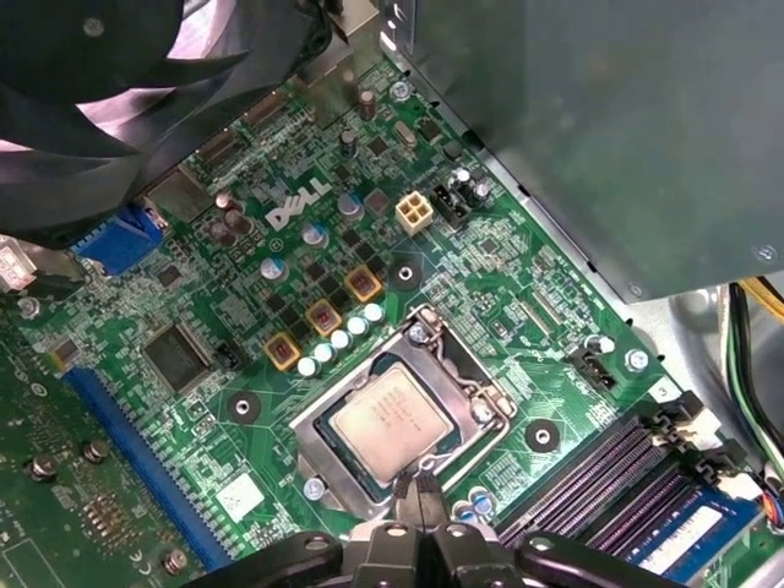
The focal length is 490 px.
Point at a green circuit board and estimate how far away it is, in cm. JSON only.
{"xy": [499, 281], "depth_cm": 17.9}
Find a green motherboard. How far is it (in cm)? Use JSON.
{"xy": [227, 299], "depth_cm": 17.8}
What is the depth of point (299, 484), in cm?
16.9
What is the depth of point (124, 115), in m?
0.128
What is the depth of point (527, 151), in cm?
16.9
